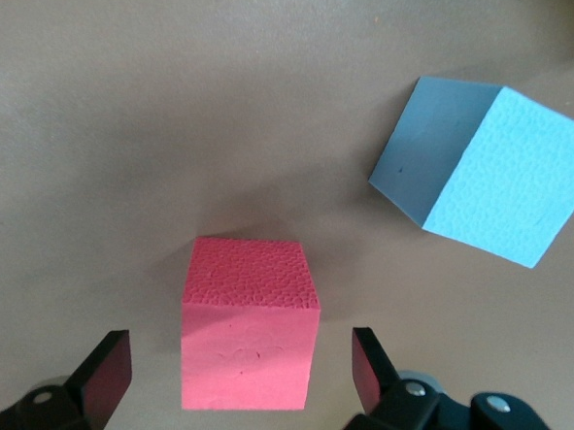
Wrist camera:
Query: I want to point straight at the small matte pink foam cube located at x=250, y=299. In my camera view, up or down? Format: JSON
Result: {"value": "up"}
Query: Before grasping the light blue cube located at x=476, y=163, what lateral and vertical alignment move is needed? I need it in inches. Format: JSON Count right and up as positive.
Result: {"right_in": 3.6, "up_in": 3.0}
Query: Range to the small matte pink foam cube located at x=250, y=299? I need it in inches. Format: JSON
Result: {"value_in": 6.5}
